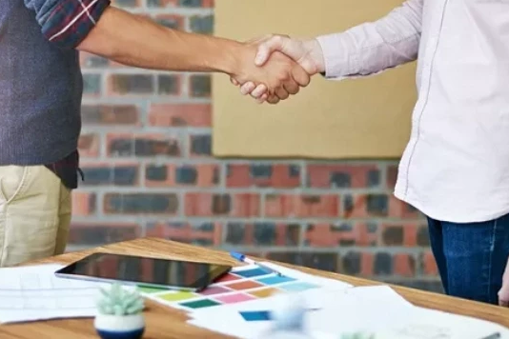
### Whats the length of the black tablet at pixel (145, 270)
29 cm.

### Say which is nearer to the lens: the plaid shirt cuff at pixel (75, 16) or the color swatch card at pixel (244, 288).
The color swatch card.

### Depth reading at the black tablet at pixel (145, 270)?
233 cm.

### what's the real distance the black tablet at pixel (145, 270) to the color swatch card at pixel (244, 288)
18 cm.

